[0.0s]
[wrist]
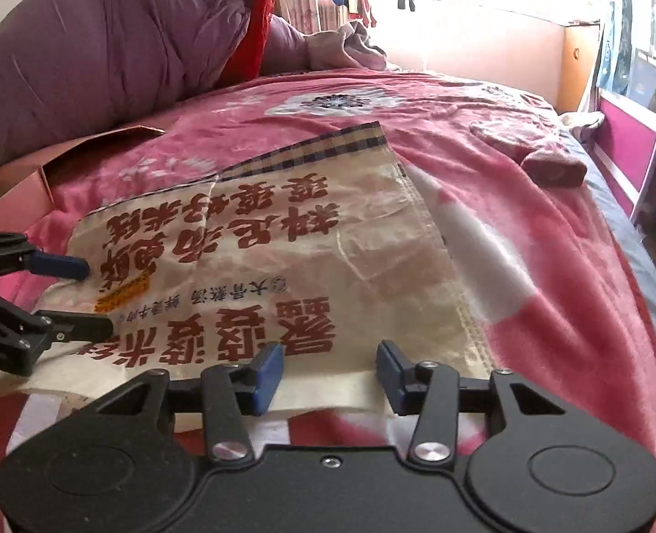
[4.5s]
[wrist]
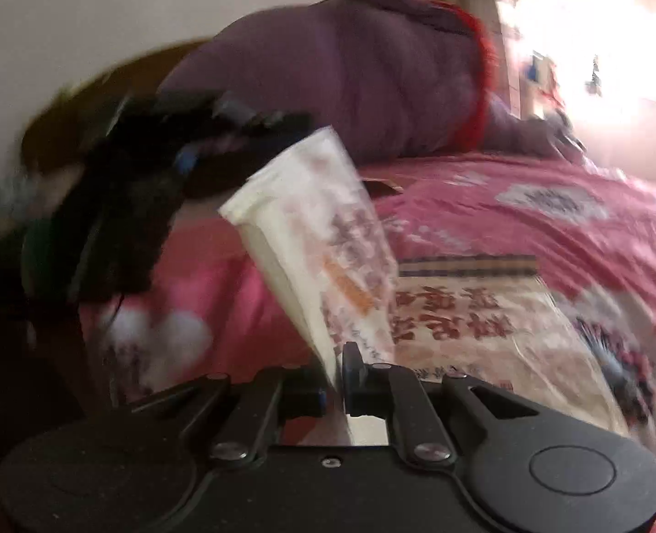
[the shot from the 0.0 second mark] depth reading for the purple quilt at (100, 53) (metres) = 0.469
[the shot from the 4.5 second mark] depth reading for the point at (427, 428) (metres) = 0.064
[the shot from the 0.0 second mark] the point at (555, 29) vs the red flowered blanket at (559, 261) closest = red flowered blanket at (559, 261)
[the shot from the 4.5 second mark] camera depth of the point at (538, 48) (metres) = 2.127
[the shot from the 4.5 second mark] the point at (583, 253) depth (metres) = 0.356
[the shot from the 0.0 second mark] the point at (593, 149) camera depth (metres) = 1.440
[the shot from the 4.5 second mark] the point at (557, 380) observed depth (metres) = 0.199
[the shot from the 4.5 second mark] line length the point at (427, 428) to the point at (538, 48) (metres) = 3.390
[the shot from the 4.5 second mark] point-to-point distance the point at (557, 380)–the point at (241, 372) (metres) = 0.240
